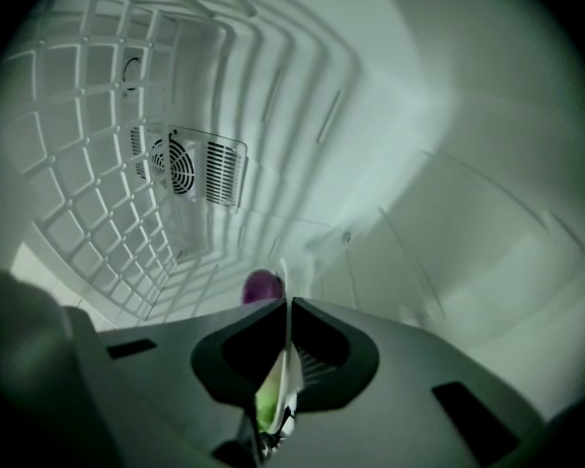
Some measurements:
- Can you tell how far the fan vent is from the camera? Spell it out.
- sixteen centimetres
